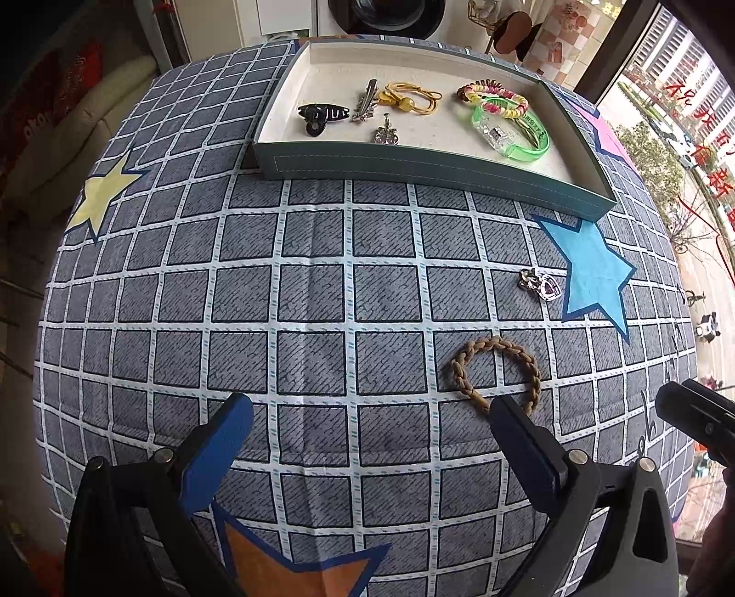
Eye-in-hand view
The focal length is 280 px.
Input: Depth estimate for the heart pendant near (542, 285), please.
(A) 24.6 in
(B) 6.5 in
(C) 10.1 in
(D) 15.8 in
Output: B
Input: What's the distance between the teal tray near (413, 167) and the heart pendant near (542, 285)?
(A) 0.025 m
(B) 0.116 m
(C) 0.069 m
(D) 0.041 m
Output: B
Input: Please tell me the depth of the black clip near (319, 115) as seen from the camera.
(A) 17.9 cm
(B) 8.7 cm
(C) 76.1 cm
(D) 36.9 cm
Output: A
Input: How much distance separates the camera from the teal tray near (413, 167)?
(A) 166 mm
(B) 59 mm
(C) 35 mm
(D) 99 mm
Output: A
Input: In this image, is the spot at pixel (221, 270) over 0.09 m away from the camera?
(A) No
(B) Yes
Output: B
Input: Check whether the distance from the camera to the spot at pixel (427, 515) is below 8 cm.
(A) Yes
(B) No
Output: B
